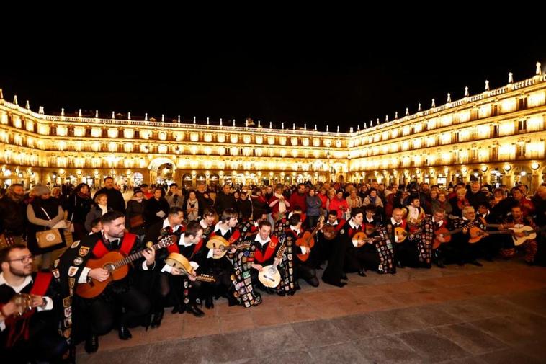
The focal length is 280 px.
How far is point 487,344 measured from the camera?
3.50 meters

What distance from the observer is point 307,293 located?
5.34 metres

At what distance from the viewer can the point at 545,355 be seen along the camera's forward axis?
10.7 ft

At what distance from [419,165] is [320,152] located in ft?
81.3

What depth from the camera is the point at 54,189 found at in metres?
10.7

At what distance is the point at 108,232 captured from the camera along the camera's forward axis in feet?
12.3

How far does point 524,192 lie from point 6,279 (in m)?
13.0

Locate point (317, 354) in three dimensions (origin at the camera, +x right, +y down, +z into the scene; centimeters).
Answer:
(52, 203, 333)

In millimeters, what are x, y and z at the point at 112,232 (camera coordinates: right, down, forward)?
(-2146, 672, 3752)

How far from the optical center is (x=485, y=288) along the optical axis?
5.39m

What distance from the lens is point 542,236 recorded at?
6.89m

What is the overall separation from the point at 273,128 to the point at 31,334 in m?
67.3

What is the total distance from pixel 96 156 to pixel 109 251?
6132 centimetres

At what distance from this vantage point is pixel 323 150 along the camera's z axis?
68.8 meters

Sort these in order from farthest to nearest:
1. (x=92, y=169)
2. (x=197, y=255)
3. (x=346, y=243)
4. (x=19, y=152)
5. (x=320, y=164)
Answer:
(x=320, y=164)
(x=92, y=169)
(x=19, y=152)
(x=346, y=243)
(x=197, y=255)

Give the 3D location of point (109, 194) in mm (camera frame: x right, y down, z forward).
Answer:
(-4528, 360, 7812)

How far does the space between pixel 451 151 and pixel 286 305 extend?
152ft

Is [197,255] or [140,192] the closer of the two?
[197,255]

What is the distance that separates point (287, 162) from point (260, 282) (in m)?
61.2

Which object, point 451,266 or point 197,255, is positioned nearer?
point 197,255

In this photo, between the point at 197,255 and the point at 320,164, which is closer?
the point at 197,255

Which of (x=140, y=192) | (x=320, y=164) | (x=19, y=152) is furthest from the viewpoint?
(x=320, y=164)

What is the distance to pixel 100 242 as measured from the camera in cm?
375
